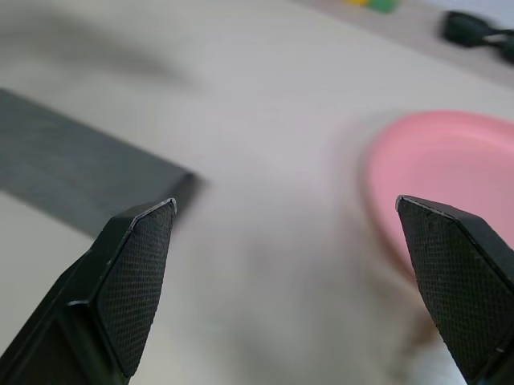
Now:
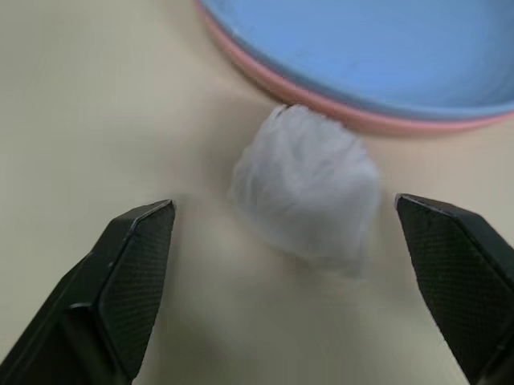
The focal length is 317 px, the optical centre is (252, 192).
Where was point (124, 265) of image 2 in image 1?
on the gripper
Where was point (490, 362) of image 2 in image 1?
on the gripper
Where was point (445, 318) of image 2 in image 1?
on the gripper
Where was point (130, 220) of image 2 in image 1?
on the gripper
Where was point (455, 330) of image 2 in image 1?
on the gripper
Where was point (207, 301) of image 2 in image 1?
out of view
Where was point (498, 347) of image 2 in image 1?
on the gripper
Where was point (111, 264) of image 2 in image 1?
on the gripper
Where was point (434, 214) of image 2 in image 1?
on the gripper
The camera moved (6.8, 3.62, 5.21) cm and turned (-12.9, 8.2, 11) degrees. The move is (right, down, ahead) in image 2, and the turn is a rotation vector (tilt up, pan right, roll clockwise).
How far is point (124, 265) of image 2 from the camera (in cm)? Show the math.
In image 1: it moves with the camera, so can't triangulate
Estimated depth ≈ 6.4 cm
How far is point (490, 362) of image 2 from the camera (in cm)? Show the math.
In image 1: it moves with the camera, so can't triangulate
Estimated depth ≈ 6.1 cm
